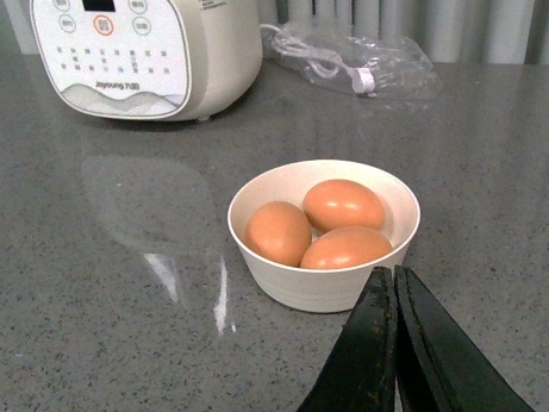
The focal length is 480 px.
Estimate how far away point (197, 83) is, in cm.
46.7
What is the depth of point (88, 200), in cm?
39.2
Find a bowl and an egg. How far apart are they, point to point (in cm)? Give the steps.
Bowl: pixel (305, 289), depth ≈ 26.3 cm
Egg: pixel (353, 245), depth ≈ 27.2 cm
Gap across the image ≈ 3.5 cm
Depth gap = 27.2 − 26.3 = 0.9 cm
Distance = √(gap across the image² + depth gap²) = √(3.5² + 0.9²) = 3.6 cm
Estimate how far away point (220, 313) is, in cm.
28.6
